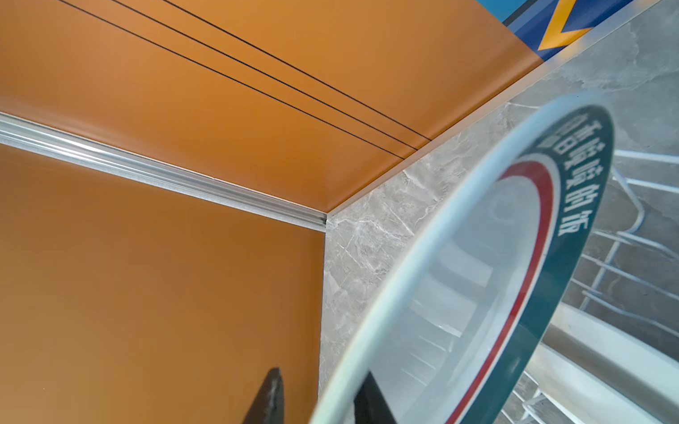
Tell me the distance between the camera and the surface at (66, 402).
[A] 1608mm
[B] 892mm
[C] 495mm
[C]
Tell me the distance between the camera and the surface at (187, 106).
[A] 527mm
[B] 215mm
[C] 137mm
[D] 336mm
[A]
Tell me the distance between the camera and the surface at (506, 83).
[A] 742mm
[B] 482mm
[C] 314mm
[B]
Tell me the distance between the camera and the surface at (317, 350).
[A] 1115mm
[B] 552mm
[C] 784mm
[C]
Tell me the distance between the camera and the surface at (502, 102).
[A] 842mm
[B] 1516mm
[C] 260mm
[D] 468mm
[D]
Tell me the distance between the camera and the surface at (275, 255).
[A] 563mm
[B] 1150mm
[C] 805mm
[C]
Report the point-to-point distance between the surface at (187, 106) and the surface at (66, 402).
[A] 536mm
[B] 348mm
[A]
